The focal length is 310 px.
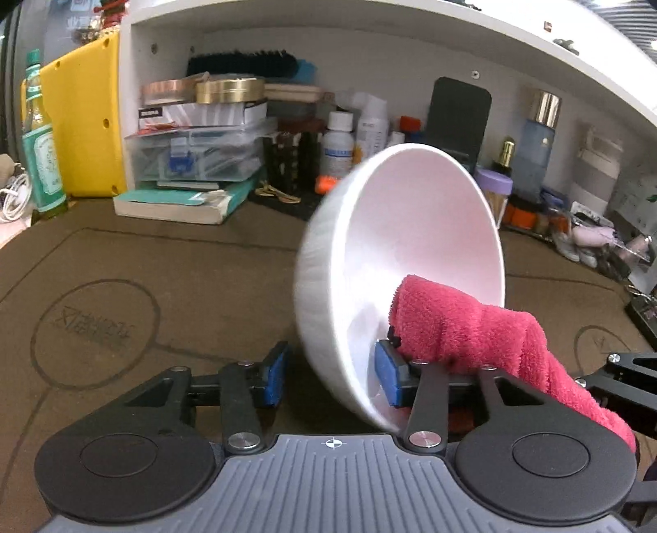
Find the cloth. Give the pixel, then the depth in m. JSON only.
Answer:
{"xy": [472, 329], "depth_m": 0.109}

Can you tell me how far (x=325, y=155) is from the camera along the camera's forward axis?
1.214 ft

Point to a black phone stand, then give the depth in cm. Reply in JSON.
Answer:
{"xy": [458, 118], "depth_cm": 27.1}

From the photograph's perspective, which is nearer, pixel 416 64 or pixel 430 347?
pixel 430 347

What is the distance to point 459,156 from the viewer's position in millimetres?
291

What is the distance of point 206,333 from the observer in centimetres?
17.2

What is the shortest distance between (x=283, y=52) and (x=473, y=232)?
34.1 centimetres

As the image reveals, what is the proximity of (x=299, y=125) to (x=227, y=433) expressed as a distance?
0.373 metres

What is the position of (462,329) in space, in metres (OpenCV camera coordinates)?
(0.049, 0.020, 0.110)

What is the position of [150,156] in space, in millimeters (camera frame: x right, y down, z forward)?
(-210, -138, 281)

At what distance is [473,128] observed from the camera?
0.276 metres

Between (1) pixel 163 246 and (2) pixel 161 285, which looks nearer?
(2) pixel 161 285

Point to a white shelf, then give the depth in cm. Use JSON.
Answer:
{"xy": [369, 37], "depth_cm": 33.3}

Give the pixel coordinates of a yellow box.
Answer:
(82, 118)

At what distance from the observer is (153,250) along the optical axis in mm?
234

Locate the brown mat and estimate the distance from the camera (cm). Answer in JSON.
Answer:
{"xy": [143, 296], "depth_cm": 18.8}

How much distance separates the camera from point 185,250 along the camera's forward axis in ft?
0.786

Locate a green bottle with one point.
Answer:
[38, 135]

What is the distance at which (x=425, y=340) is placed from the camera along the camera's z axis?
0.381 ft

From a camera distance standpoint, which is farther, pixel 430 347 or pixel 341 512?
pixel 430 347

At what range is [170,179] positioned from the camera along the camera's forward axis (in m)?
0.293

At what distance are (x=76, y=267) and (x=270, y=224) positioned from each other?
19.5 cm
